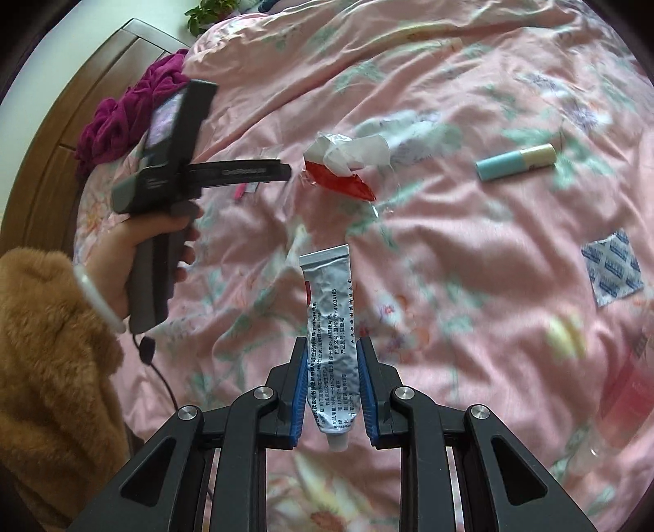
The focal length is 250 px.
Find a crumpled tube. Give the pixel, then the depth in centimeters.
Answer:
(333, 339), 10.8 centimeters

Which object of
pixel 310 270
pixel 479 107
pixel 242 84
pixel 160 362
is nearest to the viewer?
pixel 310 270

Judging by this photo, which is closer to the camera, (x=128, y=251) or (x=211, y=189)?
(x=128, y=251)

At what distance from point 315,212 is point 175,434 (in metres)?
0.195

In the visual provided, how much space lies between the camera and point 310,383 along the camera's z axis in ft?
0.343

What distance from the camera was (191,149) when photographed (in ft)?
0.478

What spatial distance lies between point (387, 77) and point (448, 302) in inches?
9.84

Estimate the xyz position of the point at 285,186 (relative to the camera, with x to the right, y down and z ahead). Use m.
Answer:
(-0.045, -0.094, 0.236)

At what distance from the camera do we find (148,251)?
15.5 cm

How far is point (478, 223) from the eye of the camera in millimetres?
149

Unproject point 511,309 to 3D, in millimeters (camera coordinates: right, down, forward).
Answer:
(116, 18, 130)

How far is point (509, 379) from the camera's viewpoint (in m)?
0.120

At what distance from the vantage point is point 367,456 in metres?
0.145

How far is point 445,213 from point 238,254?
204 mm

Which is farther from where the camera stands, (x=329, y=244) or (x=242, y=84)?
(x=242, y=84)

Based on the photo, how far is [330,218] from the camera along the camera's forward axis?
0.206 metres

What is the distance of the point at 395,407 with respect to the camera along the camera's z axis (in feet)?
0.233

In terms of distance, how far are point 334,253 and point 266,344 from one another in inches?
5.04
